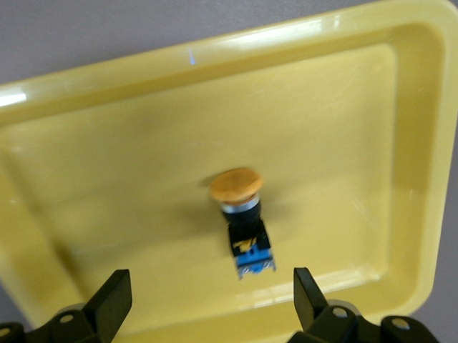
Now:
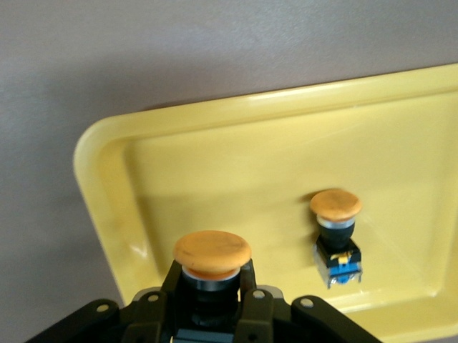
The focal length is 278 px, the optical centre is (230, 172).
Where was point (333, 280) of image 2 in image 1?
[245, 270]
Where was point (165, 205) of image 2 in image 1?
[54, 199]
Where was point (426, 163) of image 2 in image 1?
[343, 133]
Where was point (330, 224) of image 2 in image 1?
[230, 208]
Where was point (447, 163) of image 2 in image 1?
[367, 131]
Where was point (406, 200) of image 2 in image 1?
[327, 176]
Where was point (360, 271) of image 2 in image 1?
[272, 258]
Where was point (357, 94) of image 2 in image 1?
[229, 55]
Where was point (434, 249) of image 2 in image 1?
[370, 228]
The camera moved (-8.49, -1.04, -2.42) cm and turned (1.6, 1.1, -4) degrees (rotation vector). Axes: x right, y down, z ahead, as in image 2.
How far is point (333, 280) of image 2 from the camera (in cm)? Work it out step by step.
Same point in image 1: (245, 270)
Lens distortion: small
Without the rotation = (245, 270) rotated by (-1.6, -1.1, 4) degrees = (233, 279)
Shift in x = 233 − 333 = -100 px
Pixels from centre = 233 − 230 = 3 px
Depth = (focal length × move right − pixels from centre × move ahead) / shift = (278 × (-8.49) − 3 × (-2.42)) / (-100) = (-2360.22 − (-7.26)) / (-100) = -2352.96 / (-100) = 23.5 cm
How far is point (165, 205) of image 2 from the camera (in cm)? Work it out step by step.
Same point in image 1: (54, 199)
Lens distortion: small
Without the rotation = (54, 199) rotated by (-1.6, -1.1, 4) degrees = (44, 195)
Shift in x = 44 − 165 = -121 px
Pixels from centre = 44 − 230 = -186 px
Depth = (focal length × move right − pixels from centre × move ahead) / shift = (278 × (-8.49) − (-186) × (-2.42)) / (-121) = (-2360.22 − 450.12) / (-121) = -2810.34 / (-121) = 23.2 cm
